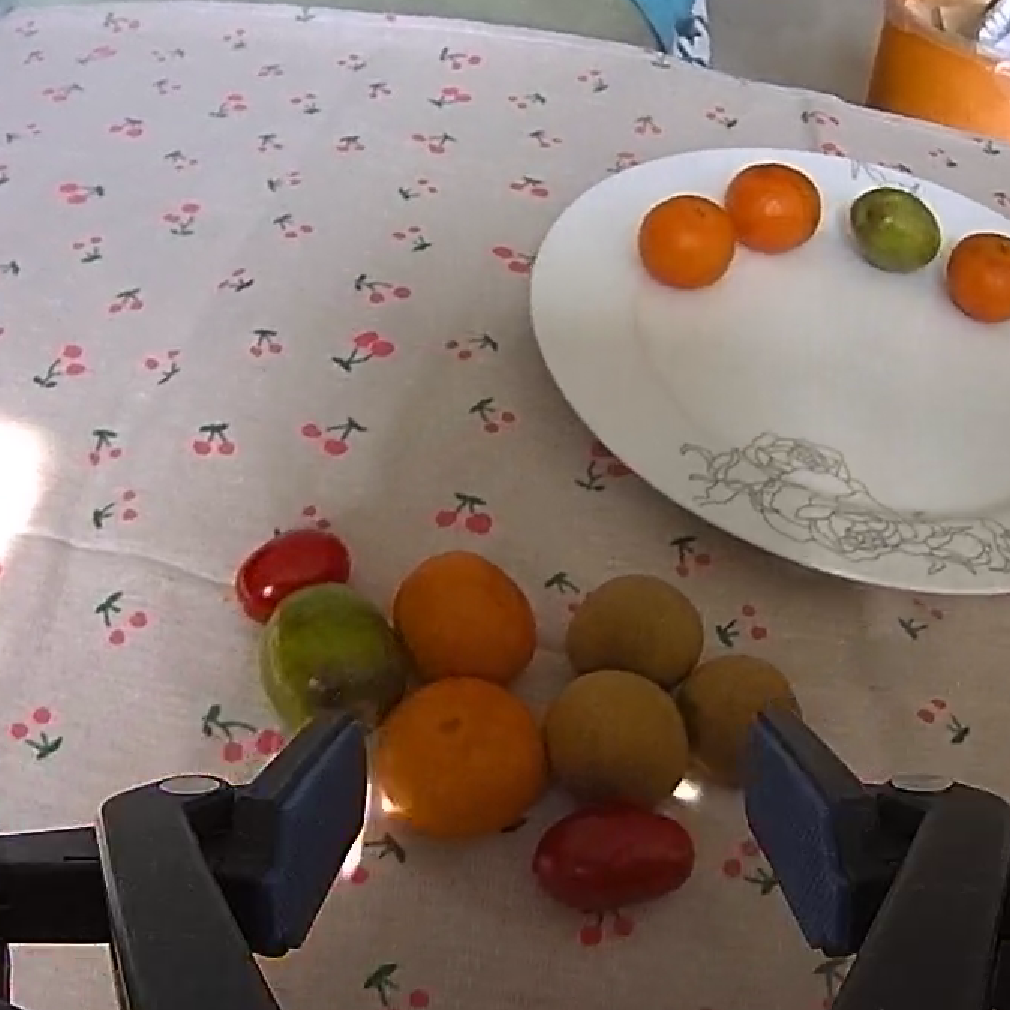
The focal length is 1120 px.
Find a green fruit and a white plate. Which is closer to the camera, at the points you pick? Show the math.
Green fruit: pixel (327, 657), depth ~ 21.8 cm
White plate: pixel (818, 406), depth ~ 31.8 cm
Depths: 21.8 < 31.8
Closer to the camera: green fruit
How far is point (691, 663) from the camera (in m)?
0.240
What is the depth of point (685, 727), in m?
0.230
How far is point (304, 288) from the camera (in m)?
0.332
